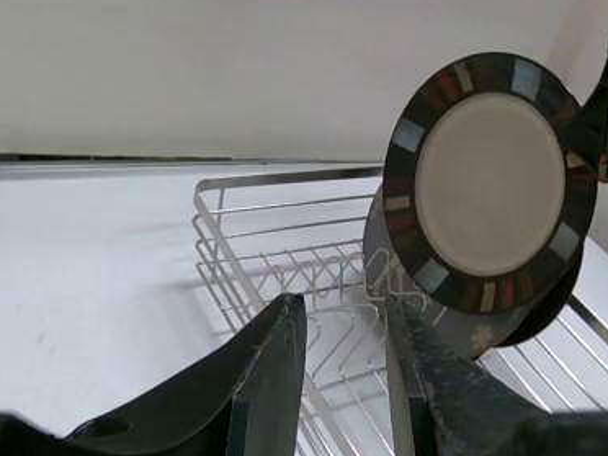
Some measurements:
**Can you tell how far the spot at pixel (x=577, y=133) is from the camera?
A: 17.9 in B: 39.0 in C: 184.7 in D: 84.9 in**
A

**Please report the distance between the lens and the cream-centred plate located at (x=492, y=180).
A: 44.7 in B: 20.9 in**
B

**What distance is the spot at pixel (x=362, y=283) from the camera at?
A: 53.2 in B: 27.4 in**
B

